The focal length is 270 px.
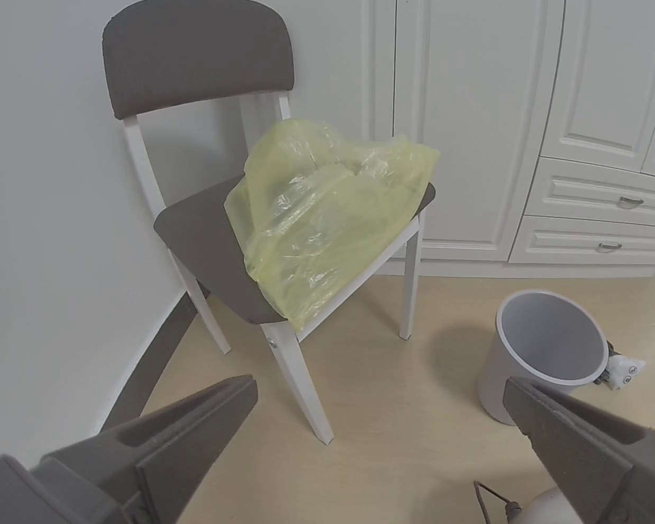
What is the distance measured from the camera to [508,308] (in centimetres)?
46.8

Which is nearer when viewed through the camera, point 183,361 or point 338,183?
point 338,183

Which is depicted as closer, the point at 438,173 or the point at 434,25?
the point at 434,25

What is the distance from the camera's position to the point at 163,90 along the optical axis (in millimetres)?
379

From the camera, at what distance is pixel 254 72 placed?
483 millimetres

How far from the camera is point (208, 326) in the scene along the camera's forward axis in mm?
656

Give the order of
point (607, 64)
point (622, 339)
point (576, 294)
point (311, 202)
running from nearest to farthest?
point (311, 202) → point (607, 64) → point (622, 339) → point (576, 294)

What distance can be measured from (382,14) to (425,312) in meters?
0.785

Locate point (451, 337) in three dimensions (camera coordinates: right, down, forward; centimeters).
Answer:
(33.2, 21.2, 68.7)

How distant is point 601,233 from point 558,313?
49.2cm

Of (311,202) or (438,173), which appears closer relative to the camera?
(311,202)

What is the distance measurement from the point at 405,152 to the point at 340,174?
220mm

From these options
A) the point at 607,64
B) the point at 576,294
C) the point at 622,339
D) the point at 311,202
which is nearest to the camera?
the point at 311,202

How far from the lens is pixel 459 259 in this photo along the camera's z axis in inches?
32.37

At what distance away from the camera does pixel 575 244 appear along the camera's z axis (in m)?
0.671

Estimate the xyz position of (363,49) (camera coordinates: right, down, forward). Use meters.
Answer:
(0.064, -0.476, 0.510)

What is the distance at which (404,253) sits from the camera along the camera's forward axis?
2.754 ft

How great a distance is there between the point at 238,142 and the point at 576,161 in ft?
3.622

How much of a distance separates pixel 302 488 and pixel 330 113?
826 millimetres

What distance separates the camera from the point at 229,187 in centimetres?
50.9

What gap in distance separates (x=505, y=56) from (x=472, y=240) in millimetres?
526

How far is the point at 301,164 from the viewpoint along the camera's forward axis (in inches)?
12.01

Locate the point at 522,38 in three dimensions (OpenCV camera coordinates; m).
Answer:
(0.415, -0.508, 0.393)
